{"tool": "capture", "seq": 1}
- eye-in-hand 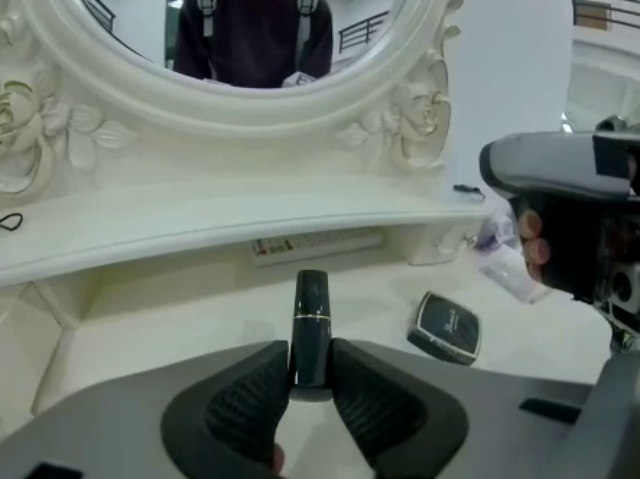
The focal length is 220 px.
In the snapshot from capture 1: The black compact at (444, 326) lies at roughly 17.3 cm from the camera.
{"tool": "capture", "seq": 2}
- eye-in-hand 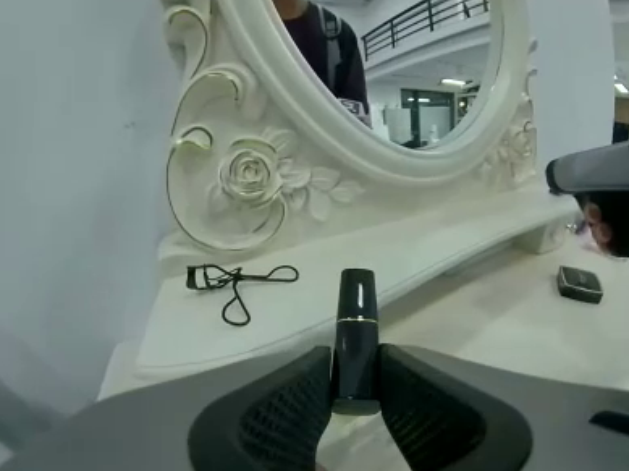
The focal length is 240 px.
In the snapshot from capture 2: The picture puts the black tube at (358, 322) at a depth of 10.8 cm.
